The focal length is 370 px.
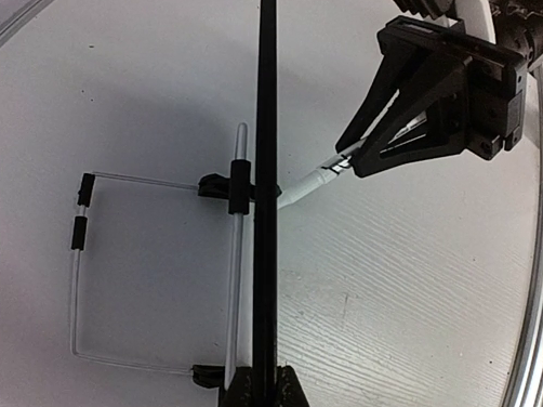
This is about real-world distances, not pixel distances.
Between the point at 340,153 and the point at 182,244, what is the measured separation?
167mm

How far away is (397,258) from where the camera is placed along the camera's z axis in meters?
0.353

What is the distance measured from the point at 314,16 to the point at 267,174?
0.427 metres

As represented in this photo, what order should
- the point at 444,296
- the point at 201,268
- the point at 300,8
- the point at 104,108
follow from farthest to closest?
the point at 300,8 > the point at 444,296 > the point at 104,108 > the point at 201,268

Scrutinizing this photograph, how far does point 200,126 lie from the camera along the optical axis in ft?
1.134

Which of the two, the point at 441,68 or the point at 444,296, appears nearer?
the point at 441,68

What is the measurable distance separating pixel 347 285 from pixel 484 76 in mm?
219

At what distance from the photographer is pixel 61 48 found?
0.335 metres

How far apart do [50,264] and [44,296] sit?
27 mm

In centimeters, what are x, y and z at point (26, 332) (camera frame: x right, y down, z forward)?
(-20.0, 10.8, 24.3)

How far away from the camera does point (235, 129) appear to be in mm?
354

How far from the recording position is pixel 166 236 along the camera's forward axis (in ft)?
0.994

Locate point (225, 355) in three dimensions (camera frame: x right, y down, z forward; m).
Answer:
(-0.037, 0.124, 0.283)

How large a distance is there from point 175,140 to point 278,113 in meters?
0.111

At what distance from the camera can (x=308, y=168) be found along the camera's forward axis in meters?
0.361

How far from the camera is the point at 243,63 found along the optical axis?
1.265 ft

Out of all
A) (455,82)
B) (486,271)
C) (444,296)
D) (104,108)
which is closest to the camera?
(455,82)

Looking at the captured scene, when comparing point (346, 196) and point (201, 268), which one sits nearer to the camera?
point (201, 268)

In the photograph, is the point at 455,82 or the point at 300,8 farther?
the point at 300,8

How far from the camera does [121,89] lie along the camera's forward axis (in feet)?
1.105

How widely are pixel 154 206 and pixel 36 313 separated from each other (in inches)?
5.49

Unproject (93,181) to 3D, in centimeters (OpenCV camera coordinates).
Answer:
(-15.1, -1.8, 28.8)

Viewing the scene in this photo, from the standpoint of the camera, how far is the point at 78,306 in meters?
0.264
